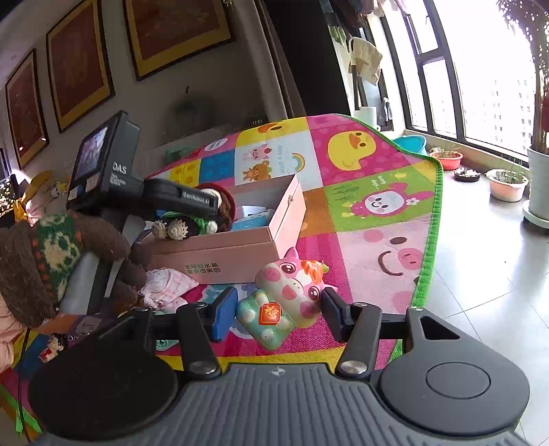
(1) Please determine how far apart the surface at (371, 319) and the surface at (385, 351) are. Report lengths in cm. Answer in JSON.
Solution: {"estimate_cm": 9.8}
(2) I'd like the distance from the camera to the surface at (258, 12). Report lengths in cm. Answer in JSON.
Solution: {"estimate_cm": 75.5}
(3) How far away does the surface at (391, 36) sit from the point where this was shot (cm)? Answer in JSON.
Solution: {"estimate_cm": 254.8}
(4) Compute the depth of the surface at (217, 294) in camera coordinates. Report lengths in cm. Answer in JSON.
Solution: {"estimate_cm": 29.1}
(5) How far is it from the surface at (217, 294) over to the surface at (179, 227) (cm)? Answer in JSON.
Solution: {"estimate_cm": 9.0}
